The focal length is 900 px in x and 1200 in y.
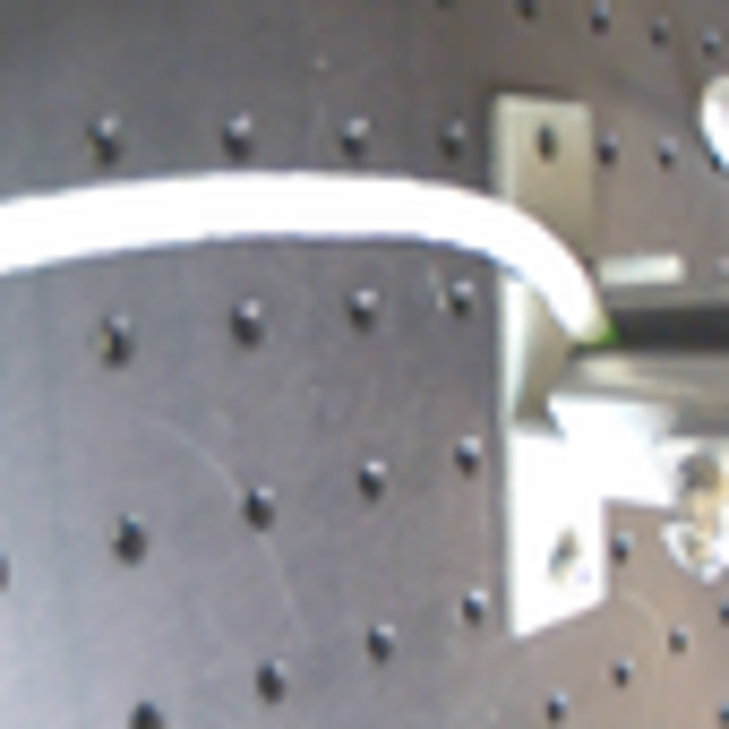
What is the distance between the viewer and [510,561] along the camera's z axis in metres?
0.189

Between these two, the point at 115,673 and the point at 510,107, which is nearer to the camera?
the point at 115,673

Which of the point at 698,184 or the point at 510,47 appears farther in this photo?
the point at 698,184

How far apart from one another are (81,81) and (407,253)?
0.221ft

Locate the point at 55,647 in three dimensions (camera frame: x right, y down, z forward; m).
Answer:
(-0.049, 0.033, 0.134)

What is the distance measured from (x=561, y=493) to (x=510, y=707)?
37 millimetres

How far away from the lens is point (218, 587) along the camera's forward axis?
151 millimetres

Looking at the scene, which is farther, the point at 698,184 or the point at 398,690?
the point at 698,184

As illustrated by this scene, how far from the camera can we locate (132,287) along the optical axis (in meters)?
0.142

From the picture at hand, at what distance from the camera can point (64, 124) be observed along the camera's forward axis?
0.442 feet

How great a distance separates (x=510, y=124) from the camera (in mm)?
185

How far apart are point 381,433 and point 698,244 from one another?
10.9 centimetres

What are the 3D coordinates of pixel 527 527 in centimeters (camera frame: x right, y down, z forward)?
(3.5, 2.6, 19.0)

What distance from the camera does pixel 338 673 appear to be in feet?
0.540

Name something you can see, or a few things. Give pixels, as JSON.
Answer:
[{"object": "post", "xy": [561, 381]}, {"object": "cable", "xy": [218, 210]}]

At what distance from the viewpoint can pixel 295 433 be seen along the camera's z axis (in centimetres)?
15.9

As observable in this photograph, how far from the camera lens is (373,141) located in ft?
0.553
